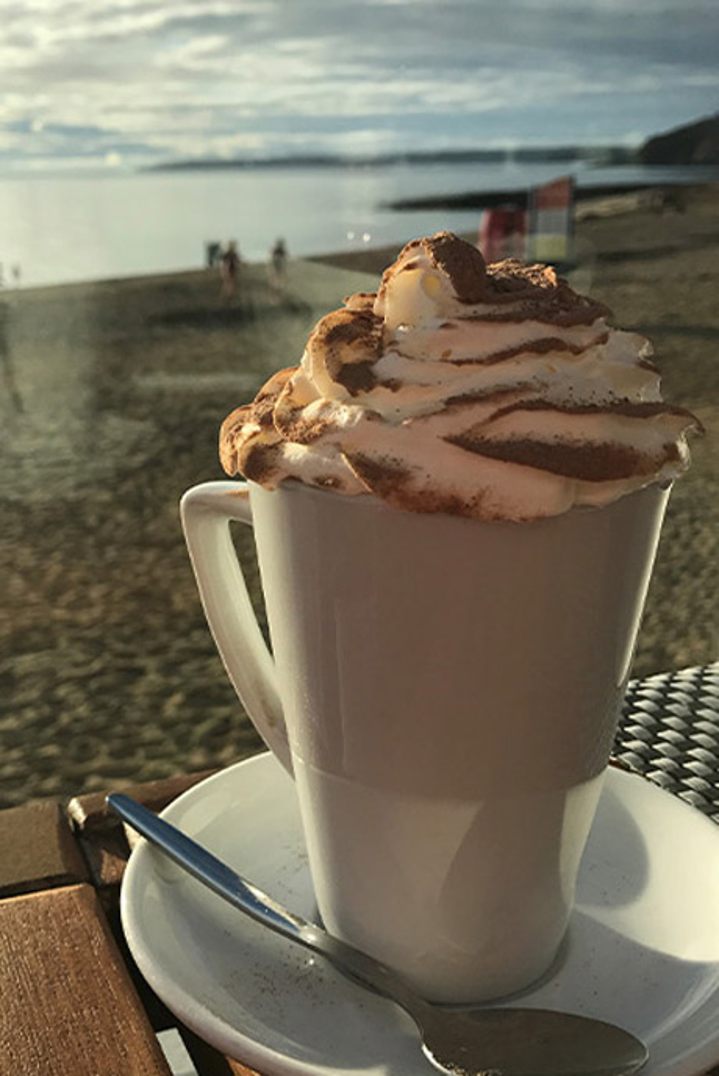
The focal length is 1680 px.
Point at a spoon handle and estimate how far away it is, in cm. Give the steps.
Pixel: (261, 903)
Edges: (108, 799), (424, 1009)
Apparent size = sqrt((424 - 108)^2 + (1009 - 799)^2) = 379 px
Physical size: about 8.4 cm
Distance = focal length * physical size / apparent size = 1680 * 8.4 / 379 = 37.2 cm
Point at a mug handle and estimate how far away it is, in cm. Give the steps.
Pixel: (233, 604)
Edges: (202, 485), (289, 773)
Apparent size = sqrt((289 - 202)^2 + (773 - 485)^2) = 301 px
Physical size: about 7.3 cm
Distance = focal length * physical size / apparent size = 1680 * 7.3 / 301 = 40.7 cm
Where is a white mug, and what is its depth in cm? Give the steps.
Pixel: (435, 707)
Edges: (369, 496), (519, 989)
Apparent size = sqrt((519 - 369)^2 + (989 - 496)^2) = 515 px
Physical size: about 10.8 cm
Distance = focal length * physical size / apparent size = 1680 * 10.8 / 515 = 35.2 cm
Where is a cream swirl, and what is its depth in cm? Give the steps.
Pixel: (465, 396)
Edges: (225, 419), (685, 410)
Apparent size = sqrt((685 - 225)^2 + (419 - 410)^2) = 460 px
Physical size: about 9.3 cm
Distance = focal length * physical size / apparent size = 1680 * 9.3 / 460 = 34.0 cm
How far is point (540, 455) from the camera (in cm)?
32.6
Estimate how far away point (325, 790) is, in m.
0.370
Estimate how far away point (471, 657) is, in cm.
33.9
